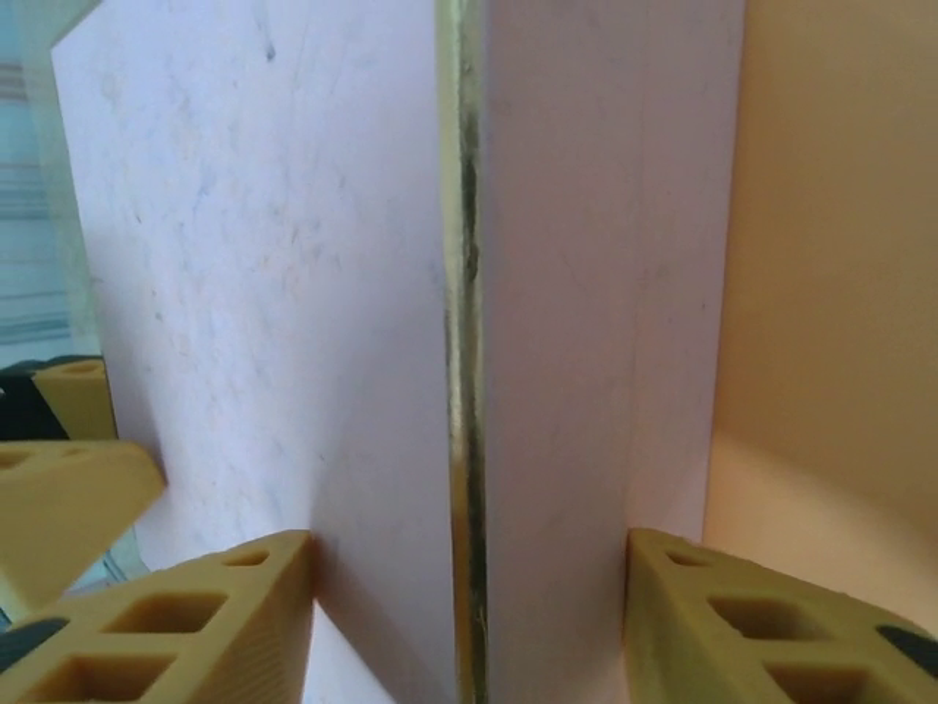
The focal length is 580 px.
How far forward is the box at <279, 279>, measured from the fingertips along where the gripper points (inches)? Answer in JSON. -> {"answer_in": 0.5}
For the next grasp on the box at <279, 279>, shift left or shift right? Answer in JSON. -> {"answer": "left"}
